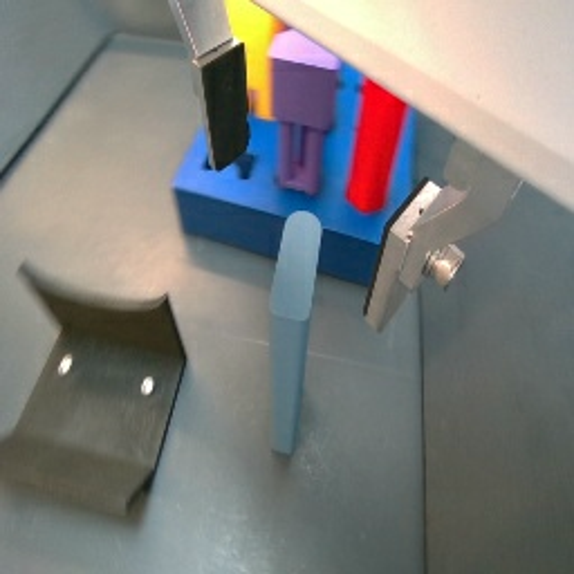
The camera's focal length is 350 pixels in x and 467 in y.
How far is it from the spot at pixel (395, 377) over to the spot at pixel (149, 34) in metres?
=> 0.558 m.
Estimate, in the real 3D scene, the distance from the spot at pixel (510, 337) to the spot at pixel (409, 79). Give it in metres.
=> 0.243 m.
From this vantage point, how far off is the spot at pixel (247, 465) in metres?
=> 0.276 m.
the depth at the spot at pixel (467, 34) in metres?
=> 0.063 m.
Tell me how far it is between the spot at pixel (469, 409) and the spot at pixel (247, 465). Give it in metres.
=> 0.173 m.
